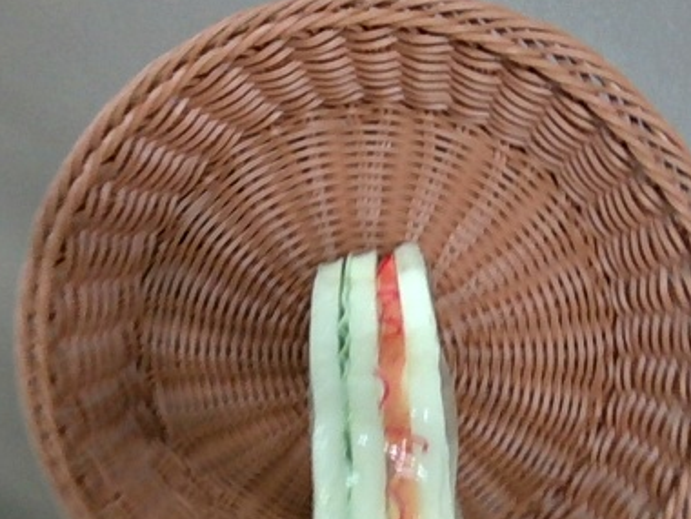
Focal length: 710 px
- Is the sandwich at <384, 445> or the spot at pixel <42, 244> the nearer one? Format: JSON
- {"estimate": "sandwich at <384, 445>"}
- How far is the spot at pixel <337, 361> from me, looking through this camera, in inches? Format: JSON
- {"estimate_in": 10.7}
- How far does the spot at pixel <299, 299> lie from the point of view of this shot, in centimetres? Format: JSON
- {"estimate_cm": 31.8}
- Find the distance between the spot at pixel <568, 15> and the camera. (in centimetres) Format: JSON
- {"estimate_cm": 31.1}
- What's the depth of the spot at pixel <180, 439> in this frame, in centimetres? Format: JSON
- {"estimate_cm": 33.4}
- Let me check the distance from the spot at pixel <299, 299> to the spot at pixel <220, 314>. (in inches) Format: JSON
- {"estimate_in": 1.5}
